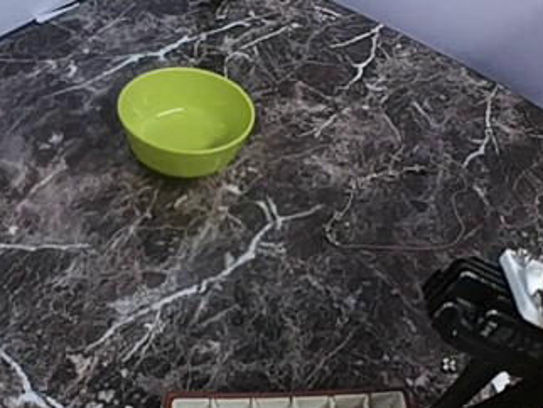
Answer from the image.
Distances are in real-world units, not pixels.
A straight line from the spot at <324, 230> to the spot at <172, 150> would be 0.139 meters long.
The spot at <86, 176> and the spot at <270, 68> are 0.252 meters apart.
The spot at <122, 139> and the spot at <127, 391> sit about 0.240 meters from each other.
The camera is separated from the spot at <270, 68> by 0.621 meters.
